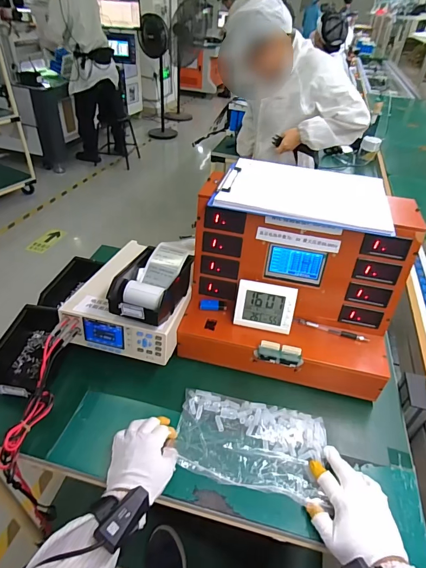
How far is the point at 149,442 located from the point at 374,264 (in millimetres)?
495

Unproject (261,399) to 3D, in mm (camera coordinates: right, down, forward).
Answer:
(98, 233, 713)

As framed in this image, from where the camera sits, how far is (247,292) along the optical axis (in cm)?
68.5

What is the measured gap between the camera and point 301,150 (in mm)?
1337

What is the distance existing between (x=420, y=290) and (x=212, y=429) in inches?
27.36

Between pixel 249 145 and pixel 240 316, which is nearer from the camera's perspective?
pixel 240 316

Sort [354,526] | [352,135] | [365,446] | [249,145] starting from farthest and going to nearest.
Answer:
[249,145]
[352,135]
[365,446]
[354,526]

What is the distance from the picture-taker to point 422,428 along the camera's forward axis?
2.223 feet

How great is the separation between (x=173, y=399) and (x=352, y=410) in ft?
1.151

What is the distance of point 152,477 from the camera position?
20.44 inches

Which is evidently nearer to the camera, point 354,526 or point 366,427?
point 354,526

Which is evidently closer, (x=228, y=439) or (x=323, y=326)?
(x=228, y=439)

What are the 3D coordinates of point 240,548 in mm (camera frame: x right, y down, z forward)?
(83, 782, 1042)

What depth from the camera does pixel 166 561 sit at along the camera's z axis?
0.903 metres

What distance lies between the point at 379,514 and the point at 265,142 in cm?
133.8

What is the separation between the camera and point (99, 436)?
643mm

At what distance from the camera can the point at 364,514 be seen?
0.492 meters

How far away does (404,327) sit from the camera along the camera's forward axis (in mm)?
873

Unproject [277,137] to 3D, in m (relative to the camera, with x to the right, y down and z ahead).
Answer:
(0.239, -0.545, 1.312)

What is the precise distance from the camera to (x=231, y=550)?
1.040 m

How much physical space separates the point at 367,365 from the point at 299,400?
0.148 m

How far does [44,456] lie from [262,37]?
1.363m

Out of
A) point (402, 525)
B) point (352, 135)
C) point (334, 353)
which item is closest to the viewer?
point (402, 525)
